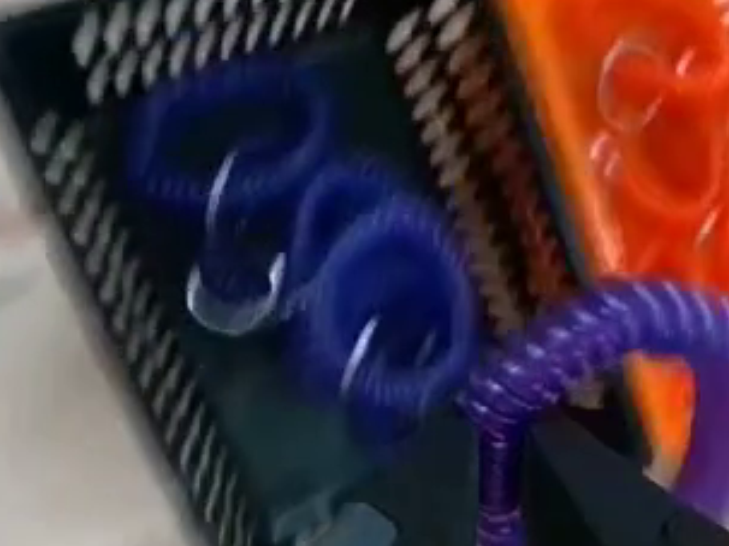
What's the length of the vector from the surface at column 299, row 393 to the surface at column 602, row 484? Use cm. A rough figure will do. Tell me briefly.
Roughly 15 cm.
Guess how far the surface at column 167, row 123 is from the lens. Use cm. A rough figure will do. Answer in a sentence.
The camera is 21 cm from the surface at column 167, row 123.
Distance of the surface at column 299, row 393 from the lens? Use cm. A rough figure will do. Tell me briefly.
Roughly 22 cm.
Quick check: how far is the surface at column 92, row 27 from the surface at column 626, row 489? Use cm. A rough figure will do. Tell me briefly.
Around 15 cm.
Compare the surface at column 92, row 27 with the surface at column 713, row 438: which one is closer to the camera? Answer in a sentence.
The surface at column 713, row 438 is nearer.
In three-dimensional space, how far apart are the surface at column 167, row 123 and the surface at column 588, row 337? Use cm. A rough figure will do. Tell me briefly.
Straight line: 14 cm.
